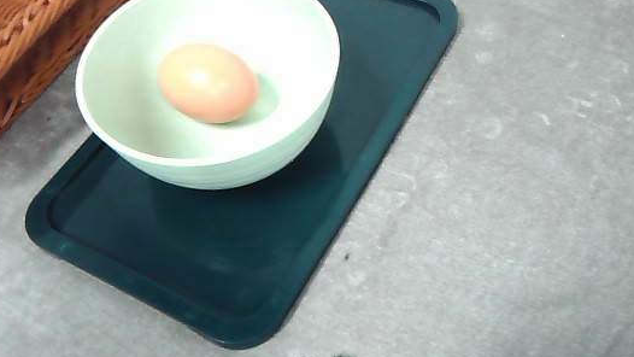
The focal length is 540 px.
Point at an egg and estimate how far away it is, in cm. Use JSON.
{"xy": [206, 85], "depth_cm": 28.9}
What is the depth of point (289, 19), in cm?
30.0
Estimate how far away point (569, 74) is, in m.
0.335
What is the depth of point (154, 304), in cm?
27.5
